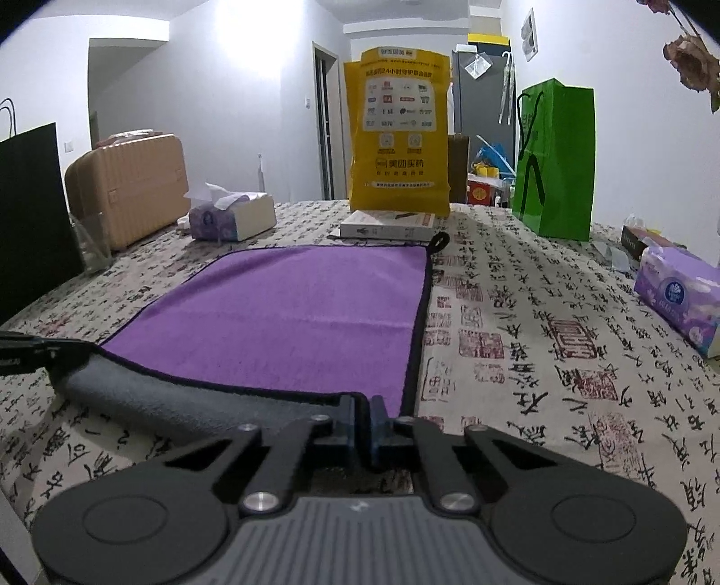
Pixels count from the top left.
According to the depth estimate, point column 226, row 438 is 8 cm from the camera.
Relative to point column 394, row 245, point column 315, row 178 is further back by 288 cm.
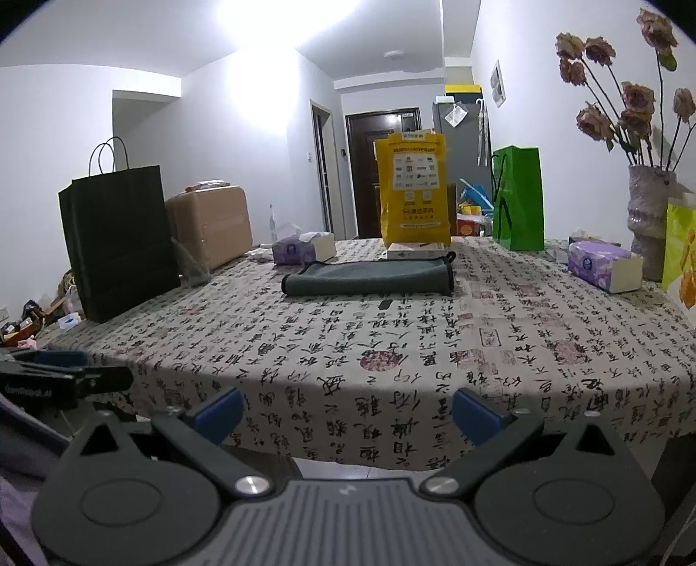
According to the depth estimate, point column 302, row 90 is 304 cm from the camera.
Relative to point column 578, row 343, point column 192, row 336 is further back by 14 cm.
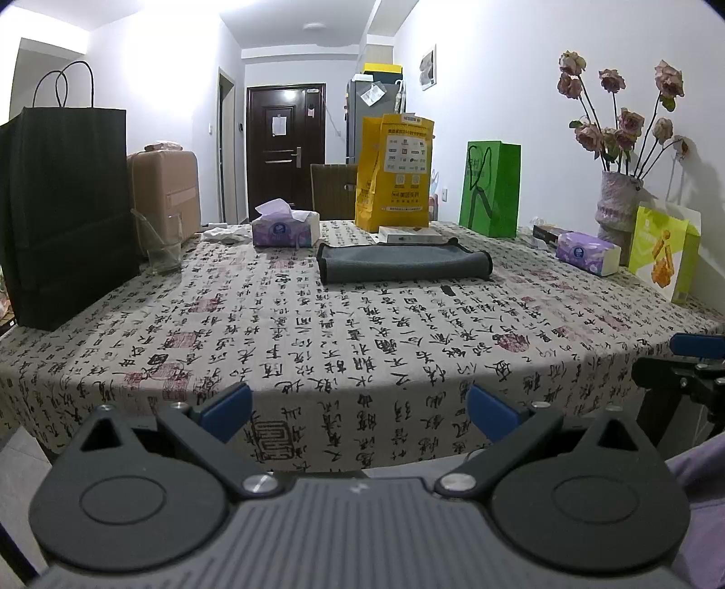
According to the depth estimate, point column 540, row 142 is 111 cm from the camera.
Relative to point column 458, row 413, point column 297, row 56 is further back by 350 cm.
